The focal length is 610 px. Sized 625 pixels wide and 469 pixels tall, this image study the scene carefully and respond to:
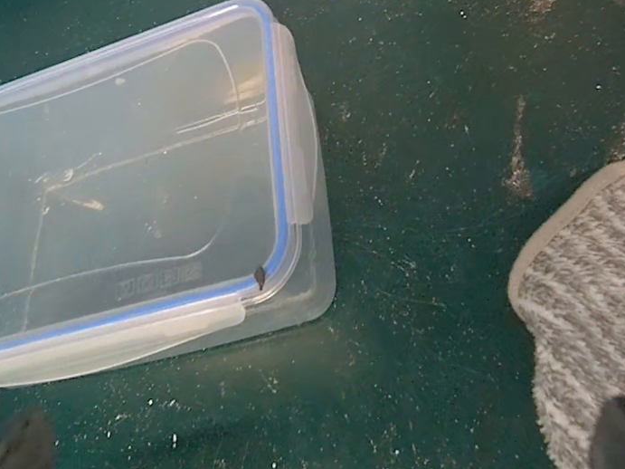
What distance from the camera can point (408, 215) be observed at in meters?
0.341

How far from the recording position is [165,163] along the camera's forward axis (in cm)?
40.7

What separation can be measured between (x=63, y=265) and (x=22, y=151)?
0.247 ft

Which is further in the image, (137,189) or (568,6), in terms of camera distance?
(137,189)

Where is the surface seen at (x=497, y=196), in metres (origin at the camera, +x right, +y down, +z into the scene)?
(0.099, -0.021, 0.327)

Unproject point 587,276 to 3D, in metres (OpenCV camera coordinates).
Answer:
(0.118, 0.014, 0.272)

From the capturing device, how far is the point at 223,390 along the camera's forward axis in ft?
1.145

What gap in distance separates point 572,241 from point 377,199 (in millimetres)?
107

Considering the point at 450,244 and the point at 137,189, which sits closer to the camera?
the point at 450,244

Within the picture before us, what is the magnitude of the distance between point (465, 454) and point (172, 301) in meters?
0.146

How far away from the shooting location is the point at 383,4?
1.282ft

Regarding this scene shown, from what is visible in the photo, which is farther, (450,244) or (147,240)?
(147,240)

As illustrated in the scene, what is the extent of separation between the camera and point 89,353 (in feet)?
0.964

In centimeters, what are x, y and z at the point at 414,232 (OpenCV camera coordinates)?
(5.6, -0.4, 33.7)

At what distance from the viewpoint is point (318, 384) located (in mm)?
331

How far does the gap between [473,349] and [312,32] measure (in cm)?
21.9

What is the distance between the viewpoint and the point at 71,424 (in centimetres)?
37.6

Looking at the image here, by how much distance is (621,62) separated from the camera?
1.061ft

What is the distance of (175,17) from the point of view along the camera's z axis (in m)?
0.460

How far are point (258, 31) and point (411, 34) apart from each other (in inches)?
4.39
